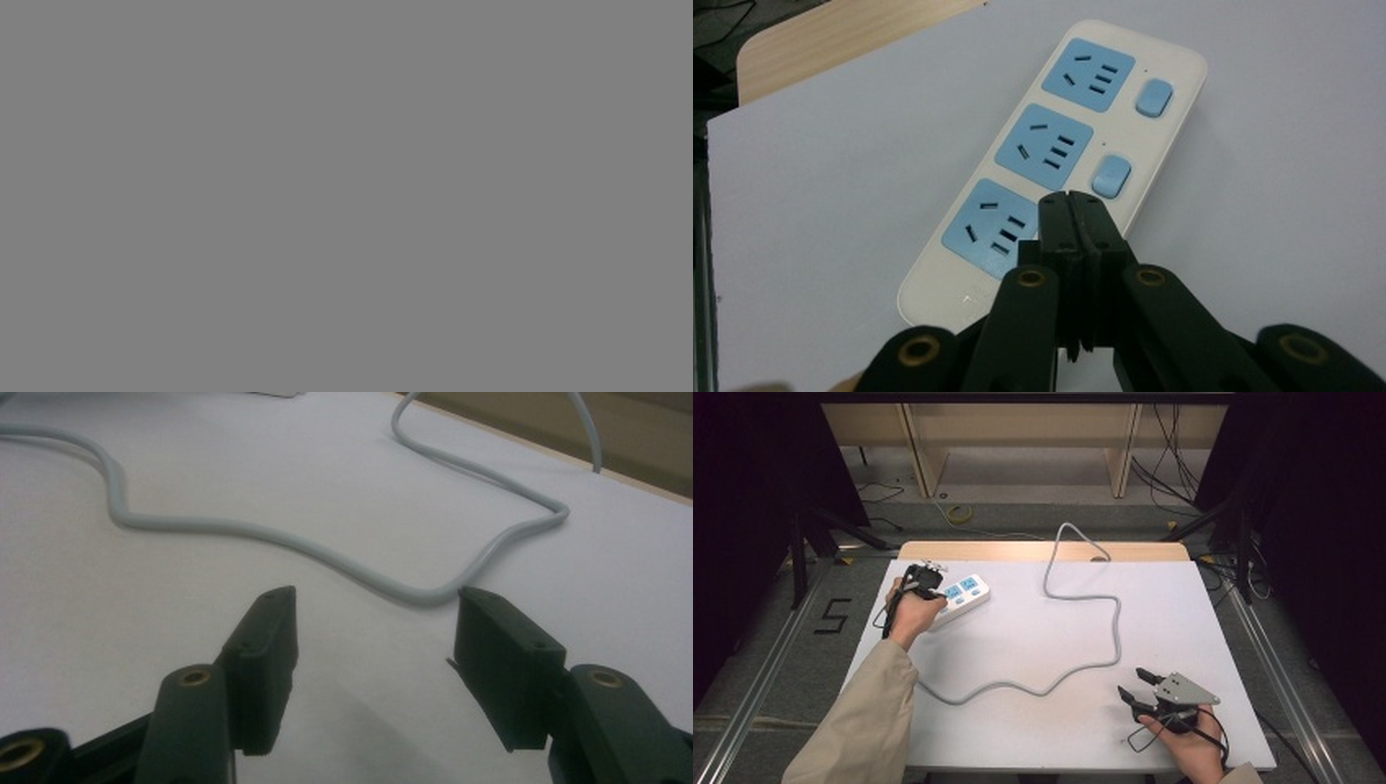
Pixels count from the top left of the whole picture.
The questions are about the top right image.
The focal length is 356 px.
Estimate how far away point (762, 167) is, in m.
0.213
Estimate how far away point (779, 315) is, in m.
0.179
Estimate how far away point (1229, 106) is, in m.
0.183
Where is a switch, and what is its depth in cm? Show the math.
Pixel: (1113, 174)
Edge pixels: (1097, 170), (1123, 183)
Apparent size = √((1123 − 1097)² + (183 − 170)²) = 29 px
Actual size ≈ 1.2 cm
Depth = focal length × actual size / apparent size = 356 × 1.2 / 29 = 14.7 cm
